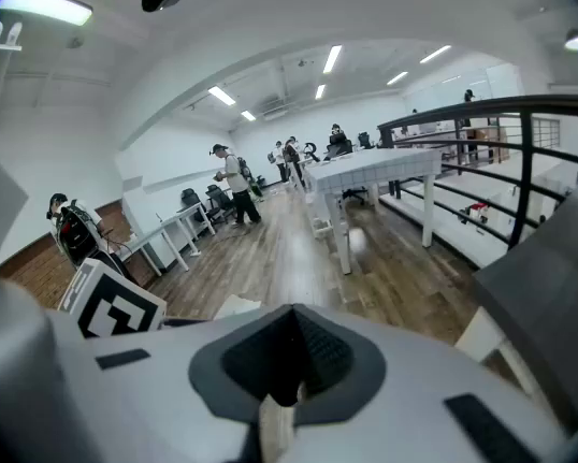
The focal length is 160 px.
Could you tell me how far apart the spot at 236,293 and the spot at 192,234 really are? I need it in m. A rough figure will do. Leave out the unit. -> 2.6
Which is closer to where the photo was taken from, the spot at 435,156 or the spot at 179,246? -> spot at 435,156
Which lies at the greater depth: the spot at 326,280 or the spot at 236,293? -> spot at 236,293
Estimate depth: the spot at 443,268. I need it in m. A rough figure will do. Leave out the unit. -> 0.9
